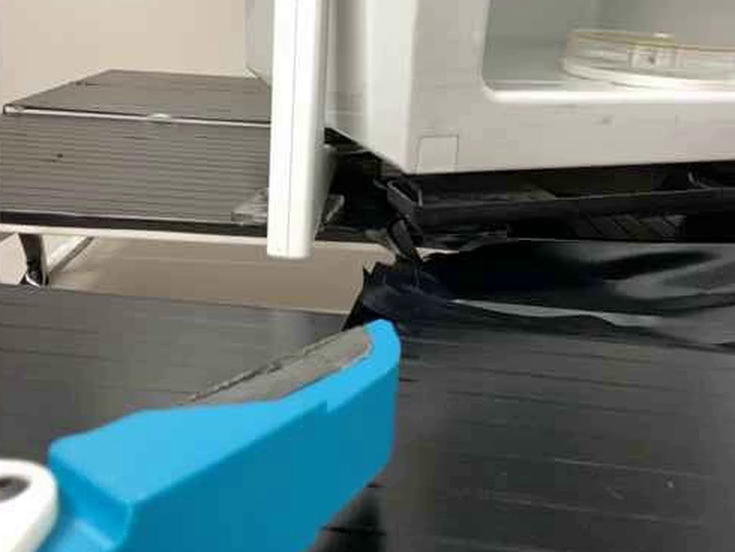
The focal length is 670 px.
Would you say point 674,15 is behind point 473,44, depth-wise, from the camera's view?
A. No B. Yes
B.

How far off is point 308,60 from whoever took this picture?
A. 660 millimetres B. 187 millimetres C. 433 millimetres D. 284 millimetres
D.

From the camera, how far is point 380,140?
A. 160 millimetres B. 296 millimetres C. 1015 millimetres D. 548 millimetres
B.

How far away from the viewer does point 135,141 sit?
A. 494 millimetres B. 902 millimetres
A.

